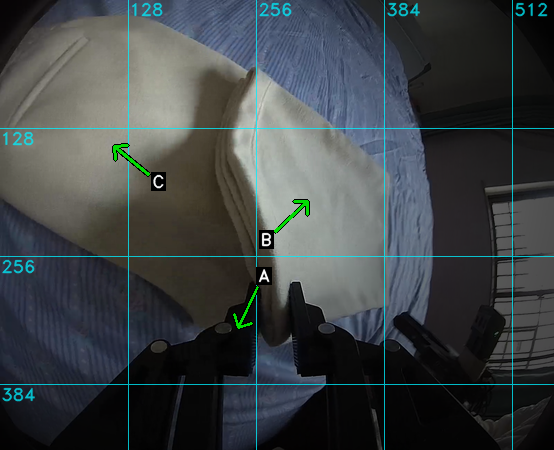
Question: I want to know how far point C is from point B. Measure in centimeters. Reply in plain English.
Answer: ~17.7 centimetres

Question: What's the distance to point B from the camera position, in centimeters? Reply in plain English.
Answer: Its depth is about 21.2 centimetres.

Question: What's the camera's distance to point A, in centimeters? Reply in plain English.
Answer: It's roughly 7.8 centimetres from the lens.

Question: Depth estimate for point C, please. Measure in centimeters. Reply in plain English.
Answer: It's 9.5 centimetres away.

